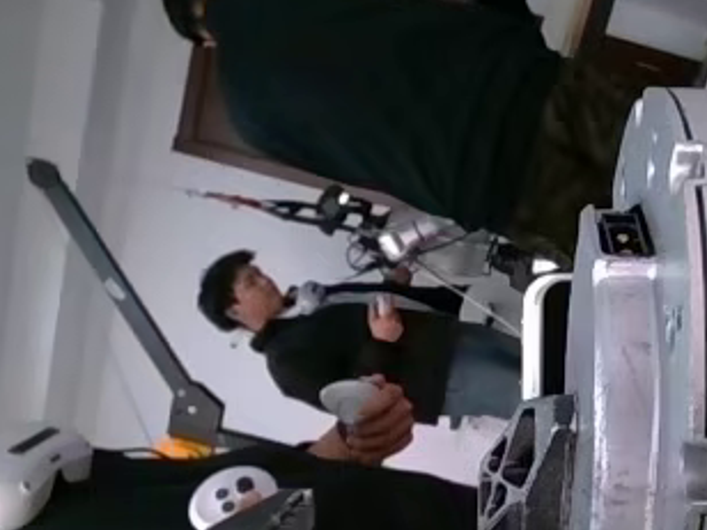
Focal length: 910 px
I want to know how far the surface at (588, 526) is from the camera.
99 mm.
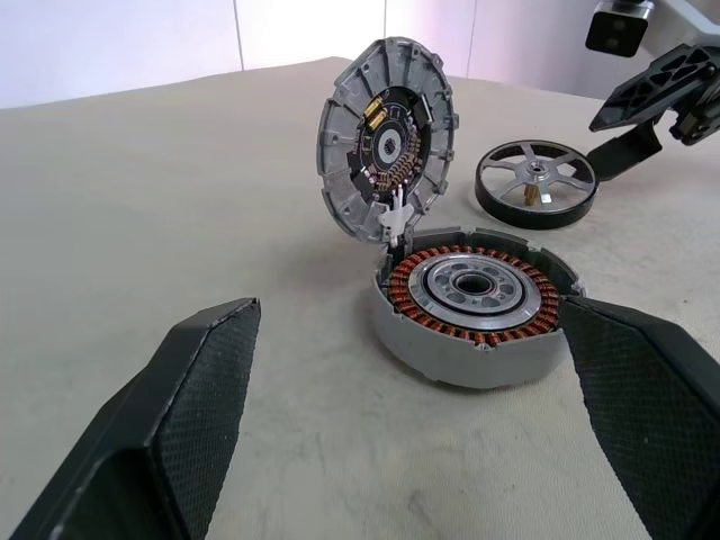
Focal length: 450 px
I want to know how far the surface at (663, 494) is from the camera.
68 mm.
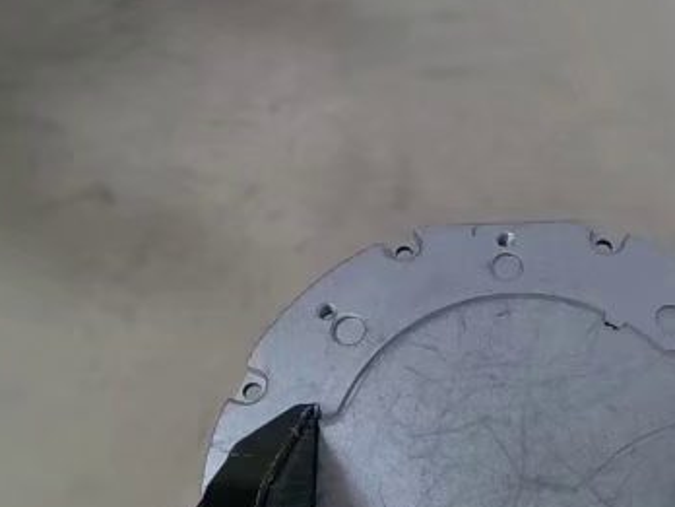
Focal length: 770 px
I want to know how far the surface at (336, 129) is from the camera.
193 mm.
